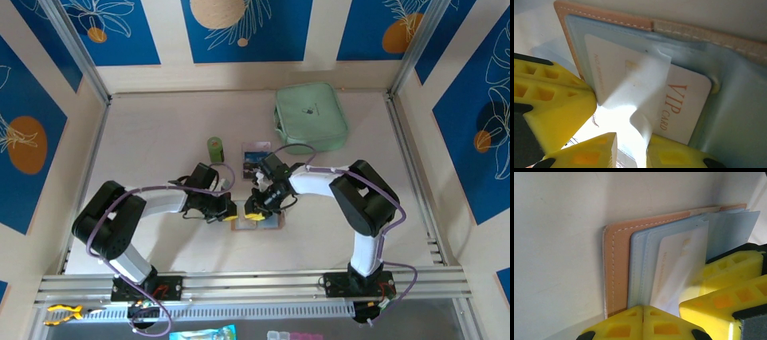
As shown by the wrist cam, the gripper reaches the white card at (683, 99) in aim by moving up.
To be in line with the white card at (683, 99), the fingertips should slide 18 millimeters right.
